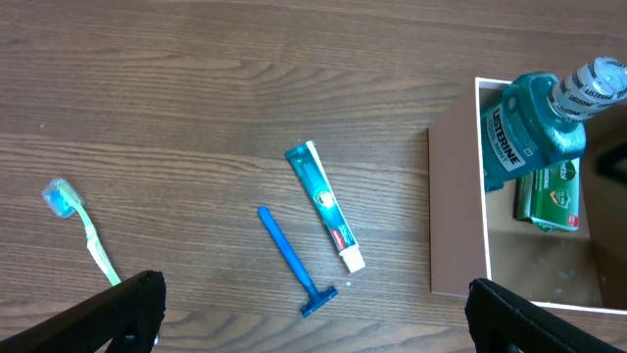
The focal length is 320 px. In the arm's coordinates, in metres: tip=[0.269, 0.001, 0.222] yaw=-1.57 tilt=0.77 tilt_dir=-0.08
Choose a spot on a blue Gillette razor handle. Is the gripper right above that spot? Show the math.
Blue Gillette razor handle: at (318, 297)
Where the gripper would land: (294, 282)
Error right in the image ≈ 0.023 m
Error up in the image ≈ -0.013 m
Image right, in the arm's axes = (cos(yaw), sin(yaw)) = (cos(-1.57), sin(-1.57)) = (0.001, -1.000)
Image up, in the arm's axes = (-sin(yaw), cos(yaw)) = (1.000, 0.001)
Move = error right * image right + error up * image up = 0.023 * (0.001, -1.000) + (-0.013) * (1.000, 0.001) = (-0.013, -0.023) m
Goal = tip + move = (0.269, 0.001) + (-0.013, -0.023) = (0.256, -0.022) m
Length of the move = sqrt((-0.013)^2 + (-0.023)^2) = 0.026 m
Lined up (within 0.02 m)? 0.026 >= 0.02, so no
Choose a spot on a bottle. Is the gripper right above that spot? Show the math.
Bottle: at (532, 126)
Where the gripper would land: (294, 282)
Error right in the image ≈ 0.172 m
Error up in the image ≈ 0.113 m
Image right, in the arm's axes = (cos(yaw), sin(yaw)) = (cos(-1.57), sin(-1.57)) = (0.001, -1.000)
Image up, in the arm's axes = (-sin(yaw), cos(yaw)) = (1.000, 0.001)
Move = error right * image right + error up * image up = 0.172 * (0.001, -1.000) + 0.113 * (1.000, 0.001) = (0.113, -0.172) m
Goal = tip + move = (0.269, 0.001) + (0.113, -0.172) = (0.382, -0.171) m
Length of the move = sqrt(0.113^2 + (-0.172)^2) = 0.206 m
Lined up (within 0.02 m)? 0.206 >= 0.02, so no
